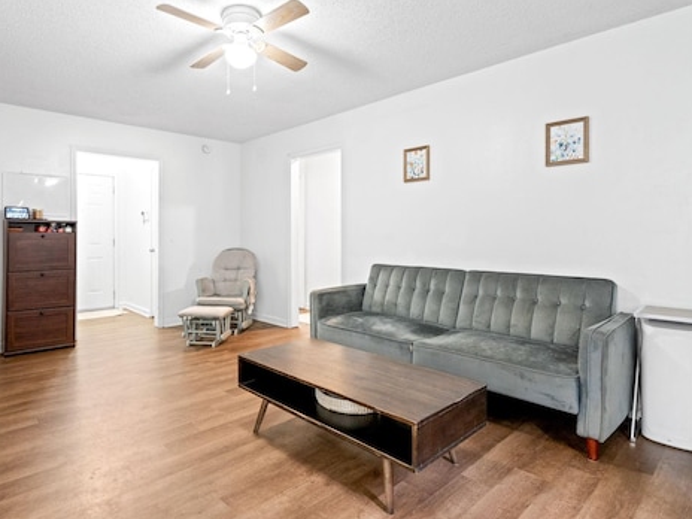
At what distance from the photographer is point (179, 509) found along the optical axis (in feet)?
5.75

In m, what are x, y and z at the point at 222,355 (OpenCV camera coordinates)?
(-1.19, 0.91, 3.95)

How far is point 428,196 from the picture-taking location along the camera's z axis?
3.88 meters

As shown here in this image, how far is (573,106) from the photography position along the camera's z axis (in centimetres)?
308

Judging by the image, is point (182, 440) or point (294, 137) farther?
point (294, 137)

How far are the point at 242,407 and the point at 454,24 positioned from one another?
9.25 ft

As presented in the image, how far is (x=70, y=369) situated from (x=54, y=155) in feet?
7.56

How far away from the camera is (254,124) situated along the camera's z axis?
4.86m

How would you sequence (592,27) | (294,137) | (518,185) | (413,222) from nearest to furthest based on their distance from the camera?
(592,27) < (518,185) < (413,222) < (294,137)

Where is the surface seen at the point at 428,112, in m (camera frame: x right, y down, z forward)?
(0.71, -1.32, 3.82)

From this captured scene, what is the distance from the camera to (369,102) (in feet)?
13.8

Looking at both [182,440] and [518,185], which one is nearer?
[182,440]

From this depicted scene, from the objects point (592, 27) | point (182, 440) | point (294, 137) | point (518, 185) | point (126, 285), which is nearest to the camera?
point (182, 440)

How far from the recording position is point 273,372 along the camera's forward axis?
2.35 m

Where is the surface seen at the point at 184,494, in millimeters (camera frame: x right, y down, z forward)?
(-730, 1047, 1852)

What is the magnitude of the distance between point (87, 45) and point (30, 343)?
285cm

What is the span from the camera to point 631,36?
2832mm

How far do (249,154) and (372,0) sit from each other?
372 centimetres

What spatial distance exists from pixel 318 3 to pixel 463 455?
259cm

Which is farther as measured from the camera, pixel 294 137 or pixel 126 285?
pixel 126 285

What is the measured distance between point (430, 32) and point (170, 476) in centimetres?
297

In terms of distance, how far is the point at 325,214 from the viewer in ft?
21.4

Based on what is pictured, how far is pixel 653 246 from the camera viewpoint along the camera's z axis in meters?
2.84
